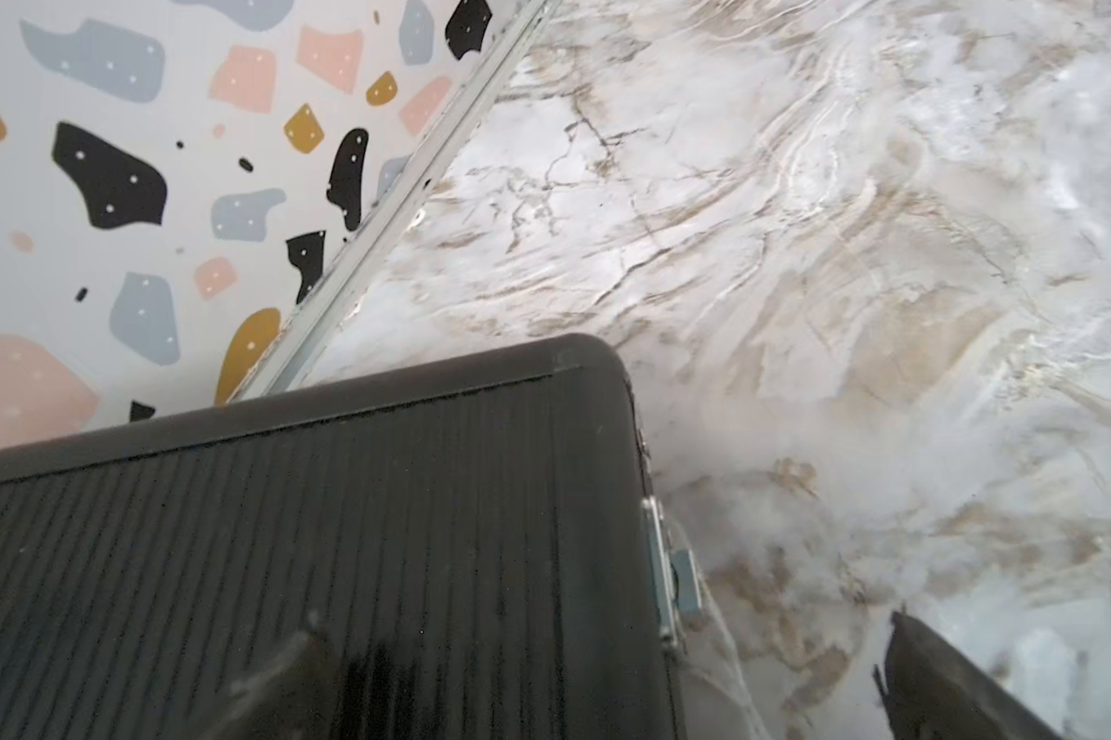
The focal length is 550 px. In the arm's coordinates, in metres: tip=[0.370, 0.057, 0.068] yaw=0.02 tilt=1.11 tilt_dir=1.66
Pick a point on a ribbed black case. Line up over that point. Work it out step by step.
Ribbed black case: at (72, 580)
Spot straight below the gripper: (613, 651)
Gap right in the image: about -0.117 m
Gap up in the image: about 0.016 m
Image right, in the arm's axes = (cos(yaw), sin(yaw)) = (cos(0.02), sin(0.02)) = (1.000, 0.020)
Image up, in the arm's axes = (-sin(yaw), cos(yaw)) = (-0.020, 1.000)
Move = gap right * image right + gap up * image up = -0.117 * (1.000, 0.020) + 0.016 * (-0.020, 1.000) = (-0.117, 0.014) m
New position = tip + move = (0.370, 0.057) + (-0.117, 0.014) = (0.253, 0.071) m
Distance to move = sqrt((-0.117)^2 + 0.014^2) = 0.118 m
Already lined up (within 0.02 m)? 0.118 >= 0.02, so no
